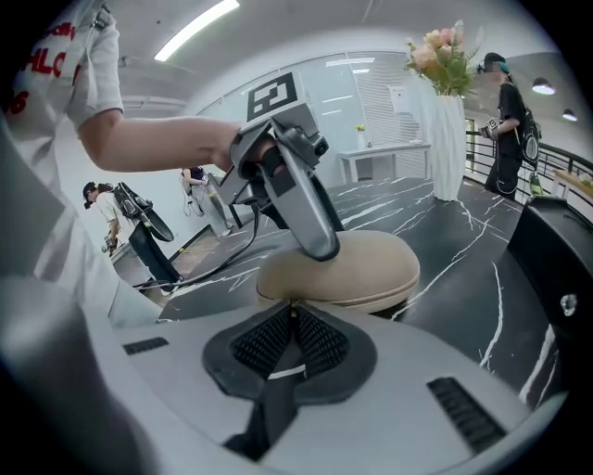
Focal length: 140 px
(1) I'd like the distance from the camera to the surface at (298, 138).
Solution: 117 millimetres
(2) Tell me how far into the scene the case located at (361, 264) sits, measured from the camera.
Solution: 99 millimetres
(3) Depth to the surface at (422, 234), please.
Solution: 167 millimetres
(4) Camera-wise, the surface at (399, 147) or the surface at (331, 126), which is closer?
Solution: the surface at (399, 147)
(5) Given the surface at (168, 195) and the surface at (380, 208), return the one closer to the camera.
Solution: the surface at (380, 208)
